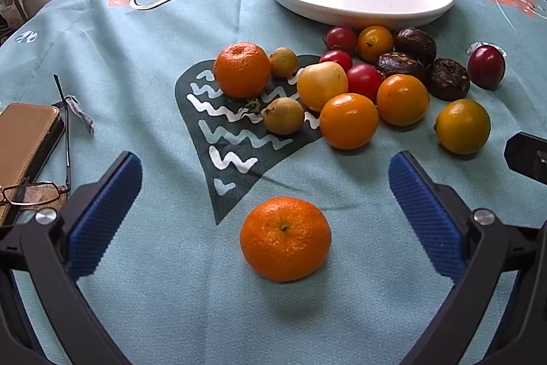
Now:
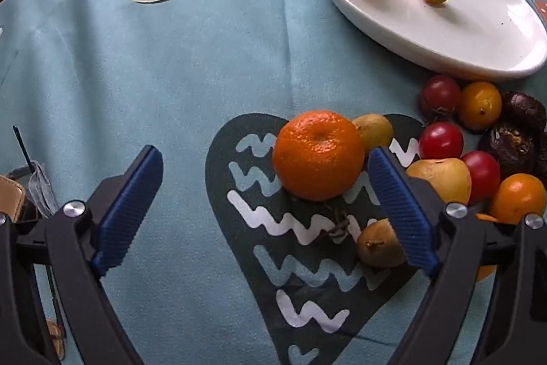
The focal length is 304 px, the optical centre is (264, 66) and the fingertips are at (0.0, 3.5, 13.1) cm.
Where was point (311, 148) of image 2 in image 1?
[232, 57]
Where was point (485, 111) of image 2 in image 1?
[372, 43]
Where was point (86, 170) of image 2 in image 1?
[105, 94]
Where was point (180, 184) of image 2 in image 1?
[159, 92]
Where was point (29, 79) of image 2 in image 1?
[63, 56]
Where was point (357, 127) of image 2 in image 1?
[270, 56]
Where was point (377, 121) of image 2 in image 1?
[283, 51]
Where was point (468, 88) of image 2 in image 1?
[362, 32]
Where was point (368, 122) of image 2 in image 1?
[277, 52]
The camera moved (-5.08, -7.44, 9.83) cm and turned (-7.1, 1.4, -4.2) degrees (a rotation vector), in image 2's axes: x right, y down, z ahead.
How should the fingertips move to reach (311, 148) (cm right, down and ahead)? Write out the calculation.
Same point in image 1: (232, 57)
Lens distortion: small
With the camera's turn undone = (232, 57) rotated by (7.1, -1.4, 4.2) degrees = (226, 16)
Parallax in y = 16 − 148 = -132 px
Pixels from centre = 16 − 66 = -50 px
Depth = (focal length × move down − pixels from centre × move ahead) / parallax = (304 × (-7.44) − (-50) × 9.83) / (-132) = (-2261.76 − (-491.5)) / (-132) = -1770.26 / (-132) = 13.4 cm
Right of the camera ≈ 2.2 cm
Down from the camera ≈ 3.7 cm
From the fingertips = (right, down, depth) − fingertips = (2.2, 3.7, 13.4) − (0.0, 3.5, 13.1) = (2.2, 0.2, 0.3) cm
If I closed now, would that point be between the fingertips? maybe
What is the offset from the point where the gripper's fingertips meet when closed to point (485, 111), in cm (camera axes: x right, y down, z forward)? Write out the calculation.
Same point in image 1: (372, 43)
Lens distortion: too large to triangulate
Depth by eye ≈ 15.5 cm
Right of the camera ≈ 14.2 cm
Down from the camera ≈ 2.9 cm
From the fingertips = (right, down, depth) − fingertips = (14.2, 2.9, 15.5) − (0.0, 3.5, 13.1) = (14.2, -0.6, 2.4) cm
If I closed now, would that point be between the fingertips? no
